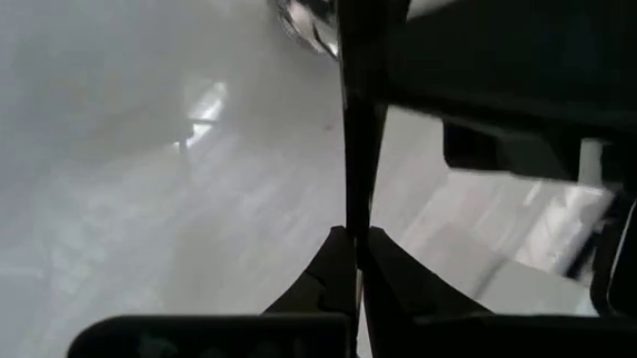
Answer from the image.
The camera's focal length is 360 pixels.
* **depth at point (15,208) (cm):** 13.2
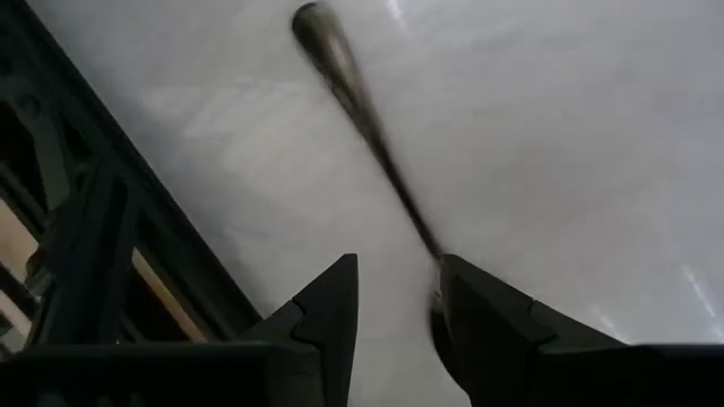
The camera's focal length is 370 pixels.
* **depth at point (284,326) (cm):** 6.4
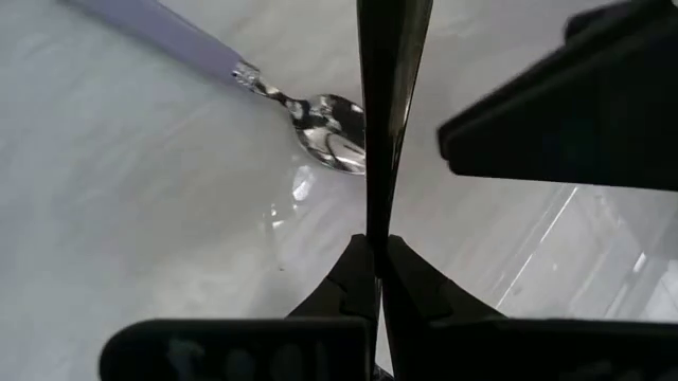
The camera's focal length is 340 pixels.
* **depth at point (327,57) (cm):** 16.6
